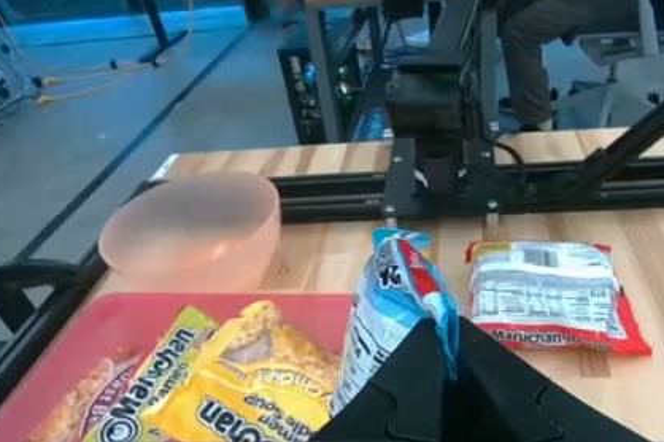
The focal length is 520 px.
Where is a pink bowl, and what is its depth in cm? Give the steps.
Pixel: (193, 229)
Endpoints: (102, 232), (280, 232)
Span in pixels = 280 − 102 = 178 px
True span ≈ 16.9 cm
Distance = focal length × true span / span in pixels = 520 × 16.9 / 178 = 49.4 cm
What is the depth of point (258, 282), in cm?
50.1
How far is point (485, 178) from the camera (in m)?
0.567
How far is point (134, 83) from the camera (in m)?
3.647
